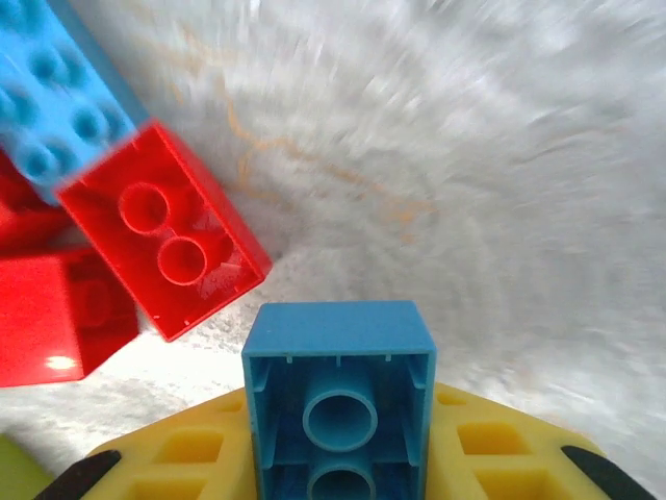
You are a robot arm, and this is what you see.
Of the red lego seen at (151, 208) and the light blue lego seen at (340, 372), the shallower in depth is the light blue lego.
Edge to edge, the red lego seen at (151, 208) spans 0.05 m.
